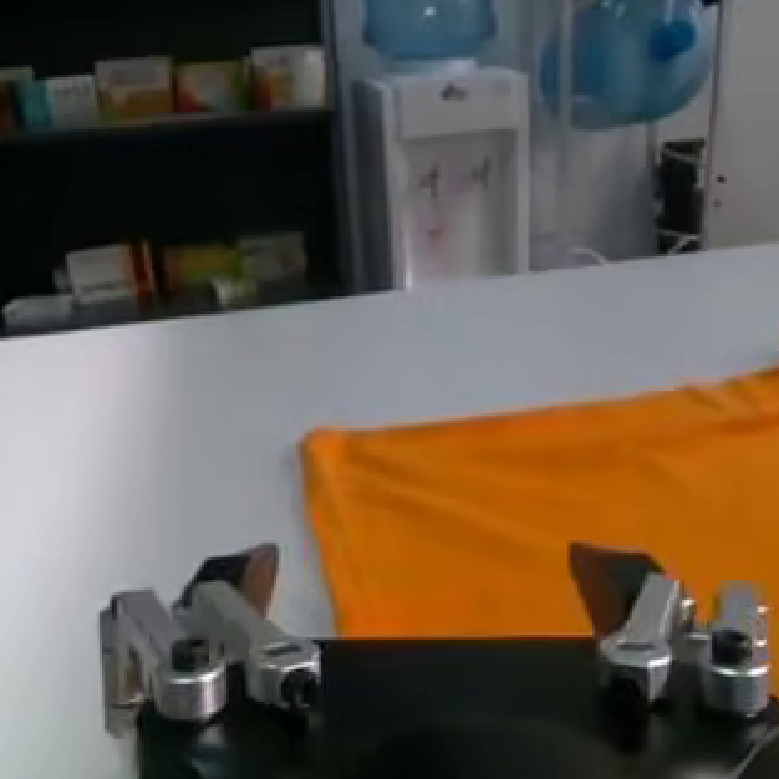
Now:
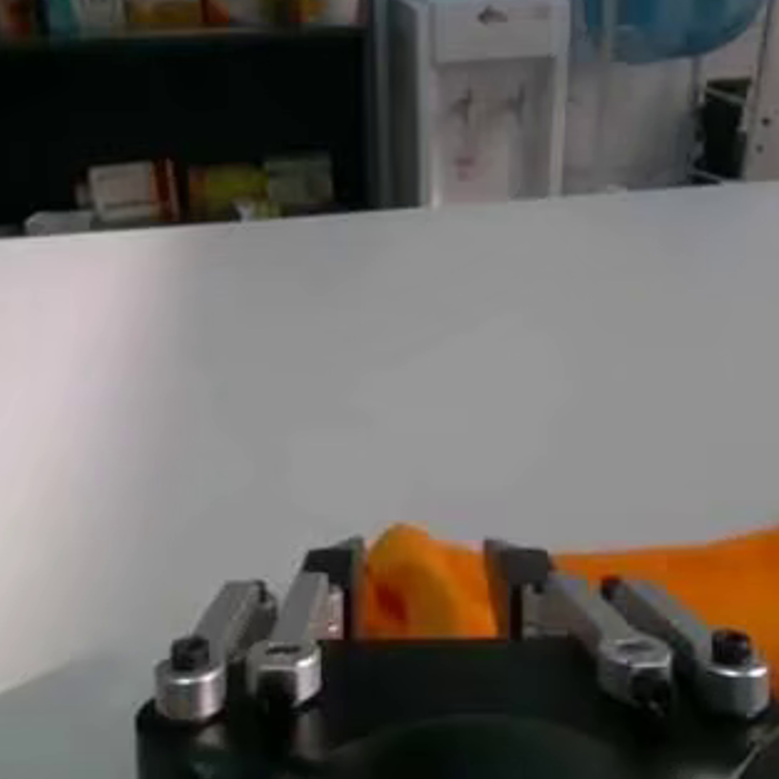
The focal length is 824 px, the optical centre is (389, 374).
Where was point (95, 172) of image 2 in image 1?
[73, 257]
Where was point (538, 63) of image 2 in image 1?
[501, 136]
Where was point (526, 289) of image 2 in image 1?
[503, 369]
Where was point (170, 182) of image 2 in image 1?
[147, 263]
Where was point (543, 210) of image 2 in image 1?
[515, 287]
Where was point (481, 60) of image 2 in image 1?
[445, 136]
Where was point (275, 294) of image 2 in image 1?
[262, 385]
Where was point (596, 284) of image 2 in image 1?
[569, 360]
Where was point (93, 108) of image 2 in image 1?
[69, 195]
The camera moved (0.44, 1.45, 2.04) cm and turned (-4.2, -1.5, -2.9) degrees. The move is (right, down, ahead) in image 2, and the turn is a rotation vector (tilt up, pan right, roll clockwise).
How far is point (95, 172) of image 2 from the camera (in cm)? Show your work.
Match in image 1: (73, 257)
Lens distortion: small
With the camera's turn undone = (73, 257) rotated by (4.2, 1.5, 2.9) degrees = (101, 181)
Shift in y = 181 - 172 = 9 px, too small to triangulate
Depth by eye ~ 172.2 cm
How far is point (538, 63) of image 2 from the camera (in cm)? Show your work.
Match in image 1: (501, 136)
Lens distortion: small
With the camera's turn undone = (501, 136) rotated by (4.2, 1.5, 2.9) degrees = (540, 75)
Shift in y = 75 - 63 = 12 px
Pixels from centre = 75 - 374 = -299 px
Depth = (focal length * move down - pixels from centre * move ahead) / shift = (824 * 1.45 - (-299) * 2.04) / 12 = (1194.8 - (-609.96)) / 12 = 1804.76 / 12 = 150.4 cm
